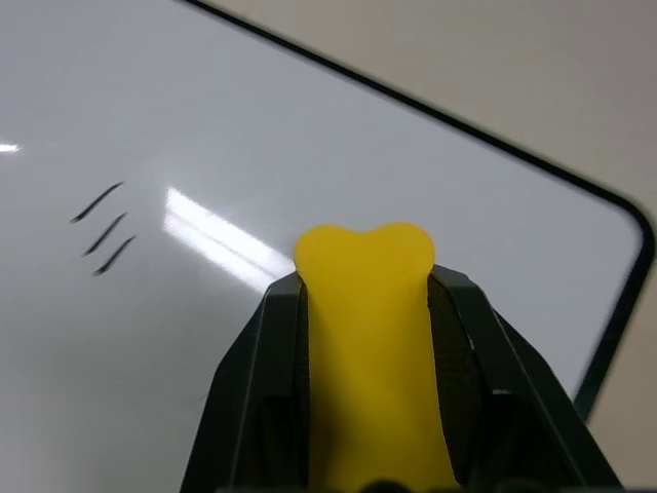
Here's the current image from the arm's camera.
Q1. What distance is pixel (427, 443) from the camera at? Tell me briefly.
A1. It's 81 mm away.

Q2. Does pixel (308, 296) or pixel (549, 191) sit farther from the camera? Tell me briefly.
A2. Pixel (549, 191) lies farther out.

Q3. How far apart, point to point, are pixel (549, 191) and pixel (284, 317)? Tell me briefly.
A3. I'd say 108 mm.

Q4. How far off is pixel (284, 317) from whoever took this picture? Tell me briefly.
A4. I'd estimate 74 mm.

